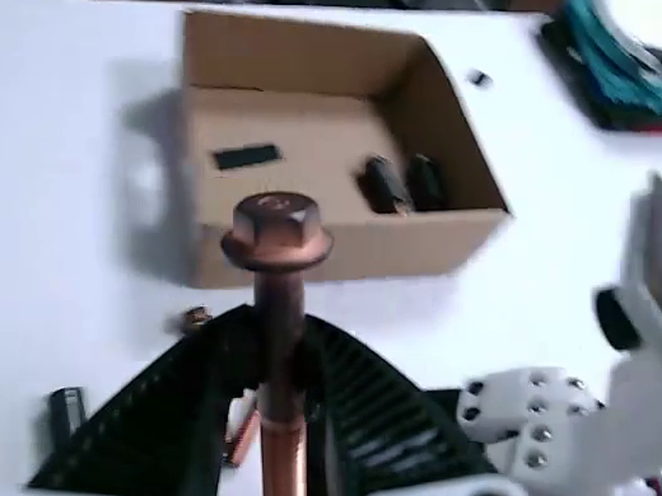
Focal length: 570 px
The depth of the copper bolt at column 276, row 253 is 0.12 m.
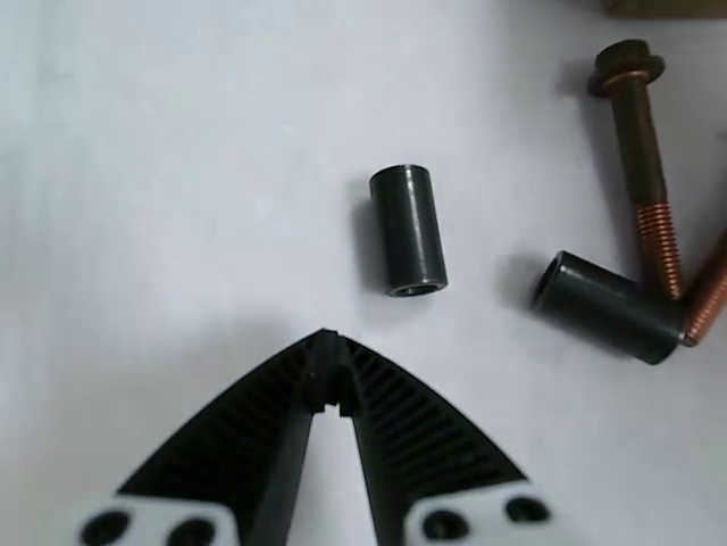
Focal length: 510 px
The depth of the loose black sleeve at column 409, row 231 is 0.15 m.
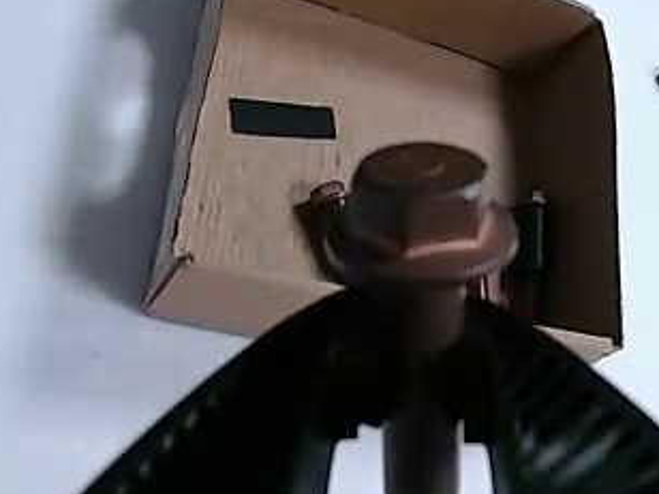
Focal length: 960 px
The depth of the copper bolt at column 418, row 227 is 0.12 m.
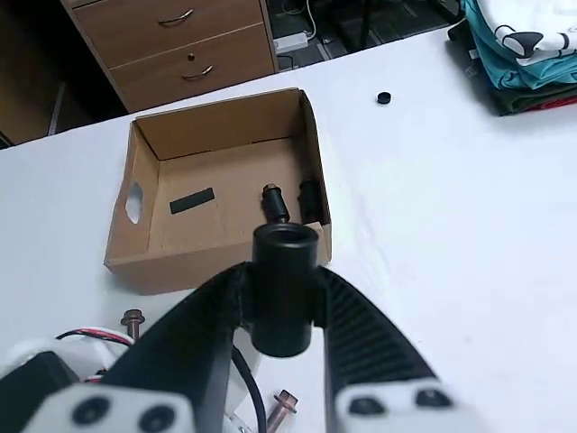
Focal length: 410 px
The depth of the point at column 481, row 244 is 0.38 m.
